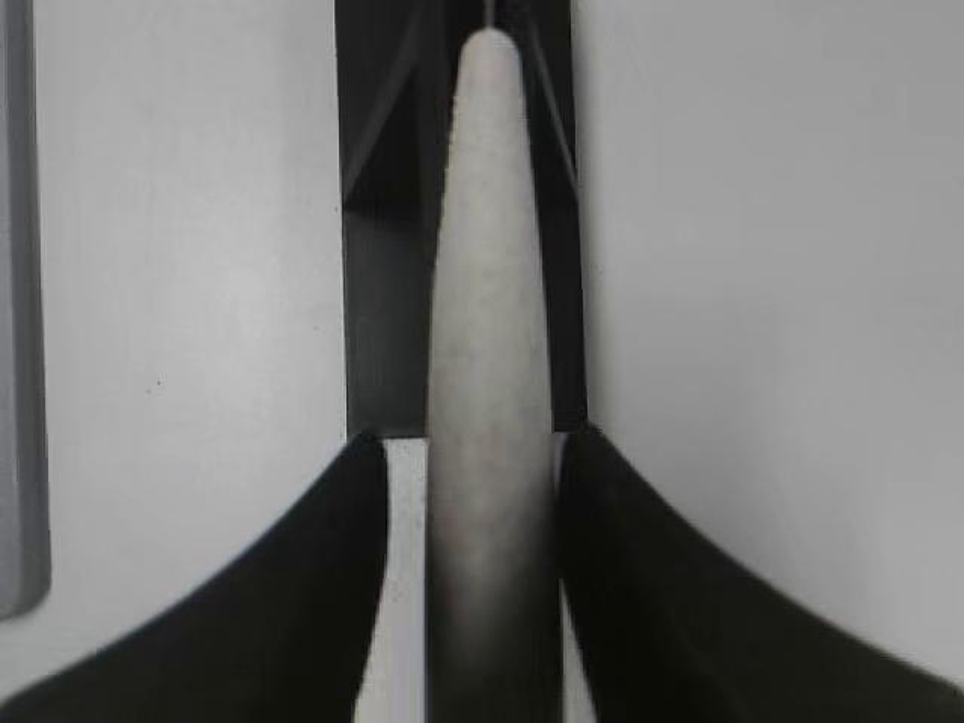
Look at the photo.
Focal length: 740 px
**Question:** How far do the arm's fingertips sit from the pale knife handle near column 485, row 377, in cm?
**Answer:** approx 2.7cm

